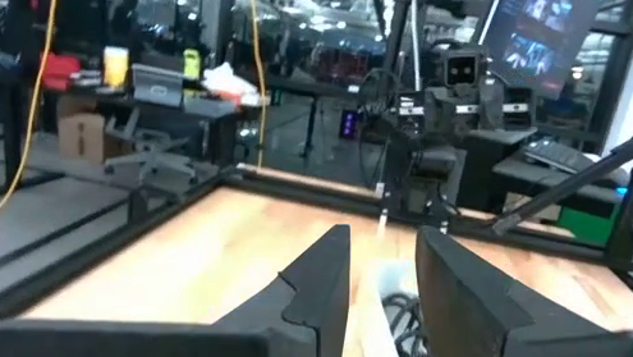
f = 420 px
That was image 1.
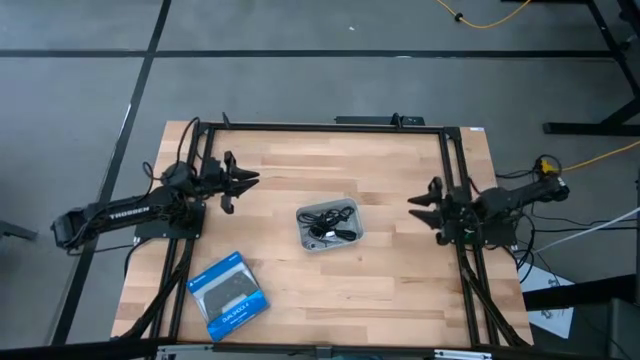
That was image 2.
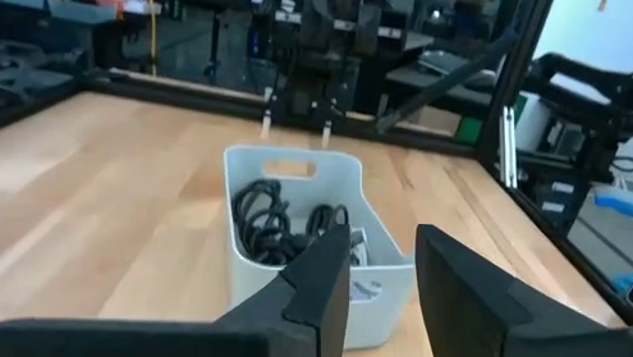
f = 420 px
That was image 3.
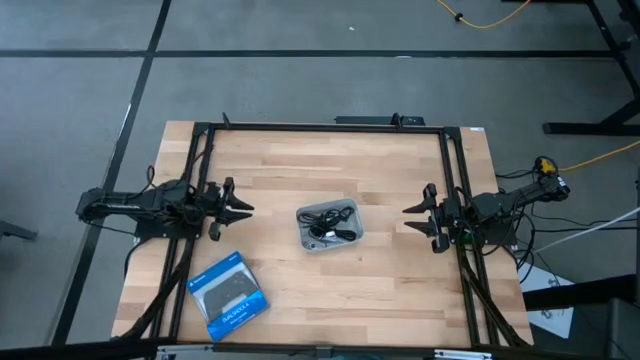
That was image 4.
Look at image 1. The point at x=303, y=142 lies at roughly 11.6 feet from the camera.
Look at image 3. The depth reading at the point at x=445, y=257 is 0.3 feet.
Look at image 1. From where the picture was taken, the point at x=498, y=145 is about 3.5 feet away.
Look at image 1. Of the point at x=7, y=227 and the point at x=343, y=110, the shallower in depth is the point at x=7, y=227.
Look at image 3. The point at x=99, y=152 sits 1.8 feet from the camera.
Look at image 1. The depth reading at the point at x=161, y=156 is 10.1 feet.
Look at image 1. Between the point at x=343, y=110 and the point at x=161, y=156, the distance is 4.7 feet.
